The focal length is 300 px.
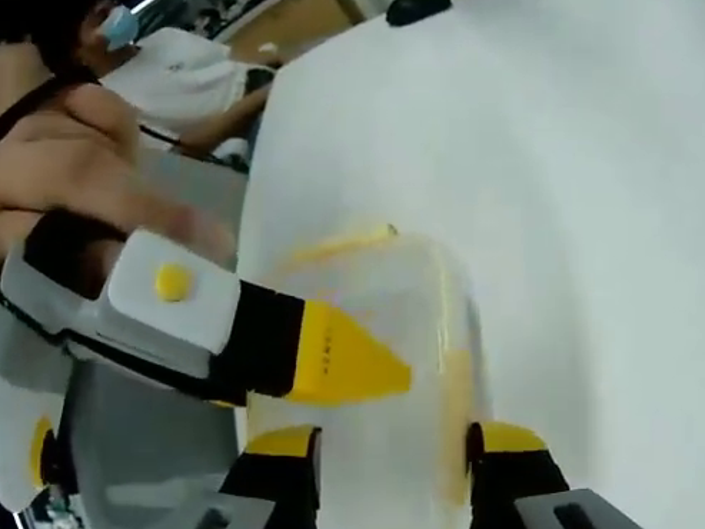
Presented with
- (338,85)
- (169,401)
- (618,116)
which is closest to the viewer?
(618,116)

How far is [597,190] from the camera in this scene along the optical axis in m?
0.153

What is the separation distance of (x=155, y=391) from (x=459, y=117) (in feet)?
1.261

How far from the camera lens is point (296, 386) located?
3.13 inches

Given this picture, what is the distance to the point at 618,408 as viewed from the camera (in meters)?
0.108

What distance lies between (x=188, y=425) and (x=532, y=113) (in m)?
0.433

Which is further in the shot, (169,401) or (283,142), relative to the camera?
(283,142)

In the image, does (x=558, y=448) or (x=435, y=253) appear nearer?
(x=558, y=448)

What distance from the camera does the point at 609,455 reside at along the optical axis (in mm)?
100

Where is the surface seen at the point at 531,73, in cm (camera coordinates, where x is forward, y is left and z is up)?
(20.7, -15.9, 18.5)

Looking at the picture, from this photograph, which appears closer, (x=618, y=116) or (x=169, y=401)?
(x=618, y=116)

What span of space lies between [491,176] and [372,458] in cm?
21.7

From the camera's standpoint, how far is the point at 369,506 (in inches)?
6.47

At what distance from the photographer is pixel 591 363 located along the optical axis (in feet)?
0.418

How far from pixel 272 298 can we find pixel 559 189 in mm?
194

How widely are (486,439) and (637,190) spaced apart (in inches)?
7.72

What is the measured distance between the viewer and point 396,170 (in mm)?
243

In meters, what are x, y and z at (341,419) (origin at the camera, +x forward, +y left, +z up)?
(0.196, 0.011, -0.110)

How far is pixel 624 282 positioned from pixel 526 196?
89 millimetres

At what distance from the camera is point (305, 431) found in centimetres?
9.8

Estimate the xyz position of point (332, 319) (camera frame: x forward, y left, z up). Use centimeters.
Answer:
(8.6, 0.6, -1.6)

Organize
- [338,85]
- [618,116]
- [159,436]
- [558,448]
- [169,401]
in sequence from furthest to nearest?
[338,85] > [169,401] > [159,436] > [618,116] > [558,448]

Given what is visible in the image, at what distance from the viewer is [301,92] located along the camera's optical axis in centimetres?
38.3
